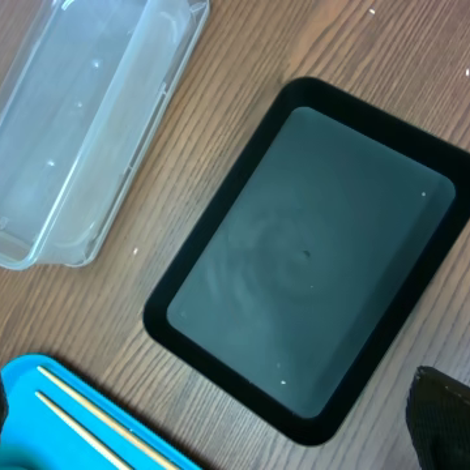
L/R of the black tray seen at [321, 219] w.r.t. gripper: right
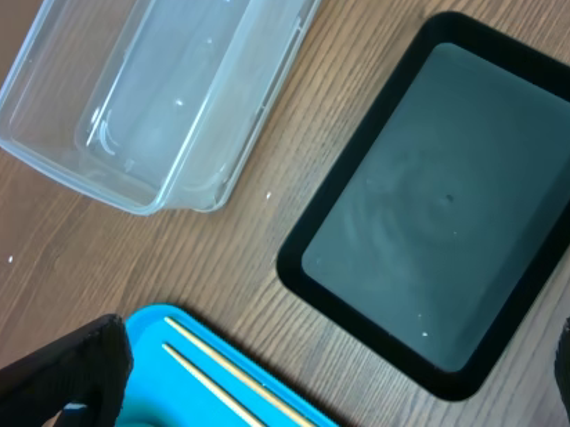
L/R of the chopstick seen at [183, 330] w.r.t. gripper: left
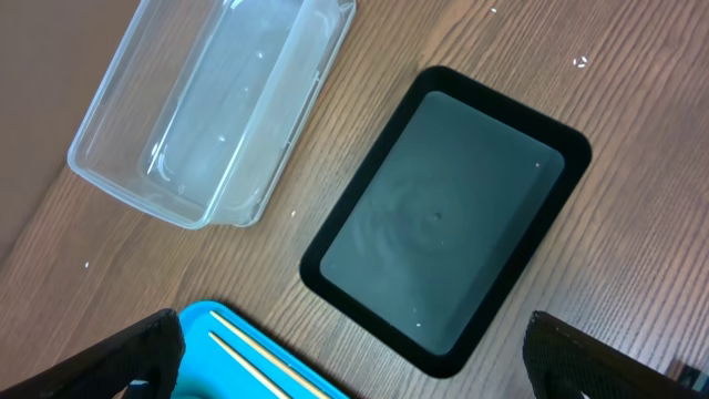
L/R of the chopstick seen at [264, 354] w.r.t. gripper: left
